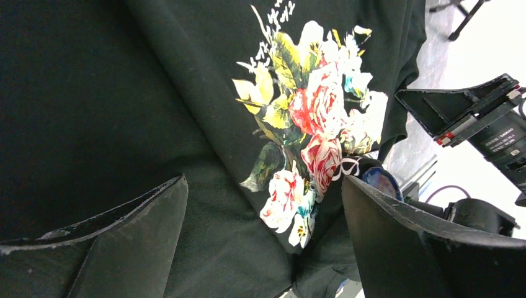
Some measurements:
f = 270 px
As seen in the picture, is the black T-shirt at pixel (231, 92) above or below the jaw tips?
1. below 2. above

2. above

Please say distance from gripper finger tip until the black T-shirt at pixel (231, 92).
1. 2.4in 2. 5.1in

1. 2.4in

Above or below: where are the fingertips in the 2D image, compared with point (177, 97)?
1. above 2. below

2. below

